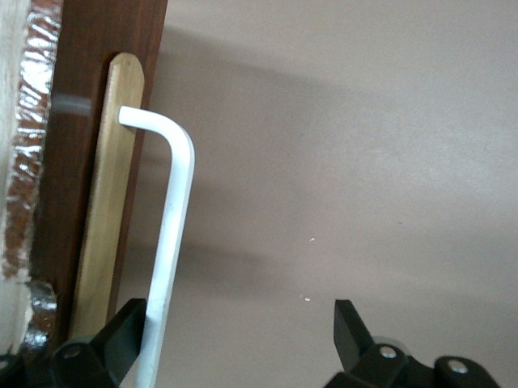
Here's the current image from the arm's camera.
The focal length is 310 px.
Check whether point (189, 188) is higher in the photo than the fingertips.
yes
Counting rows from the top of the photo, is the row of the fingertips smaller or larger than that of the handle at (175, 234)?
larger
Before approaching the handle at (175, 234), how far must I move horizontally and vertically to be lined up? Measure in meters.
left 0.025, then up 0.050
